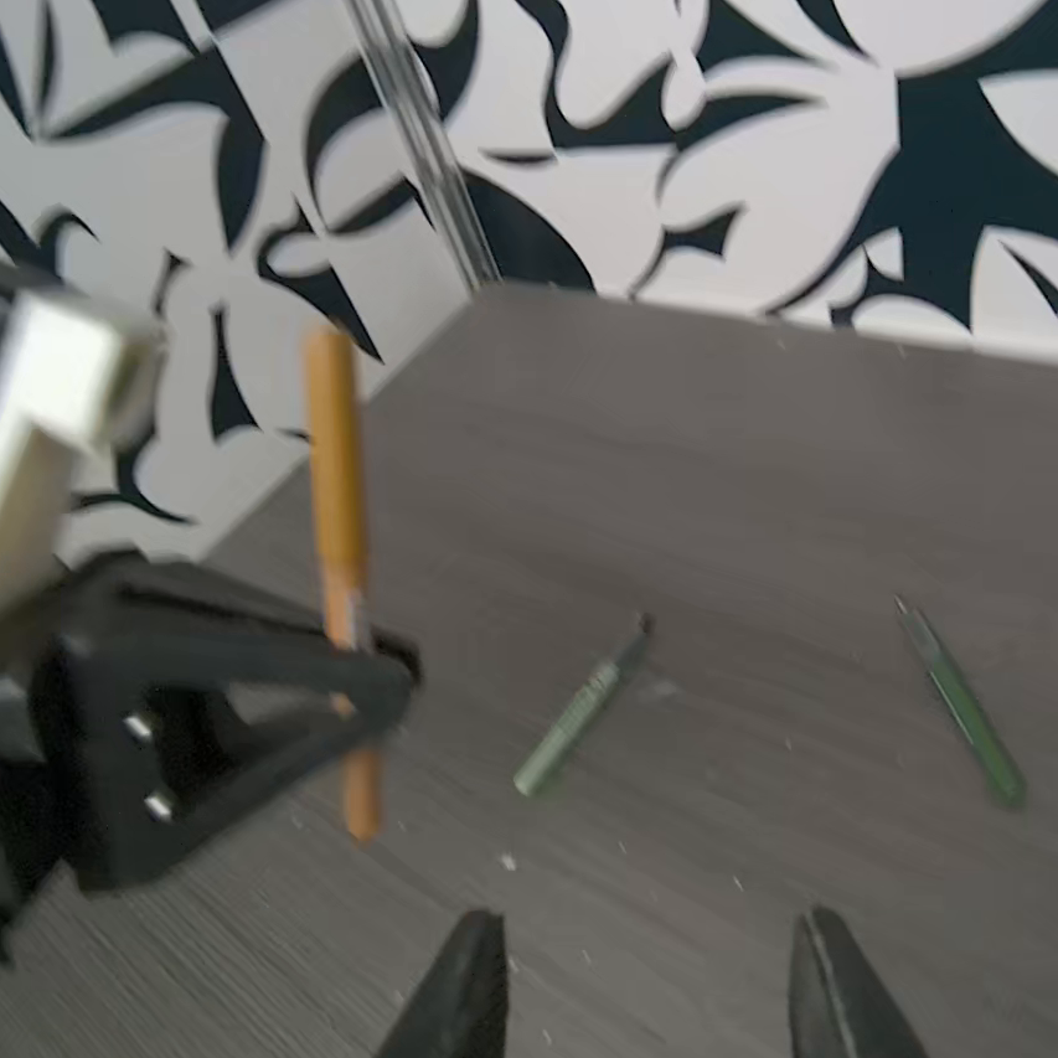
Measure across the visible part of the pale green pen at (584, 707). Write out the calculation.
True size ≈ 11.7 cm
Edges: (520, 792), (651, 622)
Size in pixels = √((651 − 520)² + (792 − 622)²) = 215 px
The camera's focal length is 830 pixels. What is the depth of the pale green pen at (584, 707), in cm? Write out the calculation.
Depth = focal length × true size ÷ size in pixels = 830 × 11.7 ÷ 215 = 45.2 cm
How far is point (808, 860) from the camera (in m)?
0.395
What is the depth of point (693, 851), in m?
0.411
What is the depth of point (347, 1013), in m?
0.401
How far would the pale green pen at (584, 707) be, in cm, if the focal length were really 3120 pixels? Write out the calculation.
Depth = focal length × true size ÷ size in pixels = 3120 × 11.7 ÷ 215 = 169.8 cm
